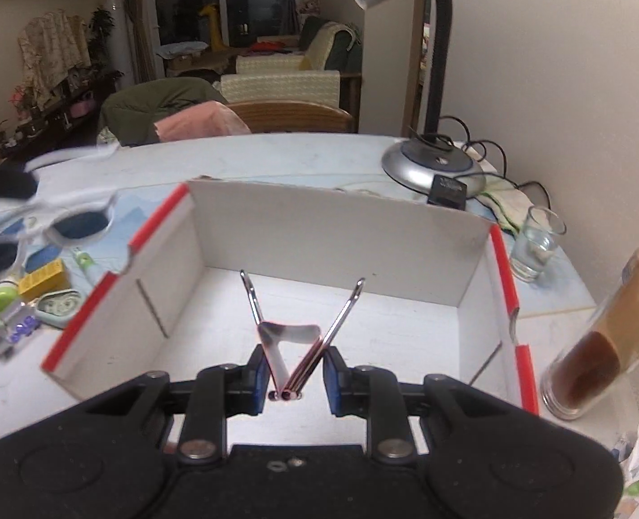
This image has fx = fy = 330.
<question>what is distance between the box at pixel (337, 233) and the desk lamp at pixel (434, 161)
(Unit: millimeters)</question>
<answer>295 mm</answer>
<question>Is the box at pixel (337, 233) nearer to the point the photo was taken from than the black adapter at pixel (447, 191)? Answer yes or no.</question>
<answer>yes</answer>
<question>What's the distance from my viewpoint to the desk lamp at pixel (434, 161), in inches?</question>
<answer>19.6 in</answer>
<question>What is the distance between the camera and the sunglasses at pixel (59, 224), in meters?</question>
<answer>0.425 m</answer>
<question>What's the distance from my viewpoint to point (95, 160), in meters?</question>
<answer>0.595 m</answer>
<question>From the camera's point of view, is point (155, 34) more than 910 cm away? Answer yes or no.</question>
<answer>no</answer>
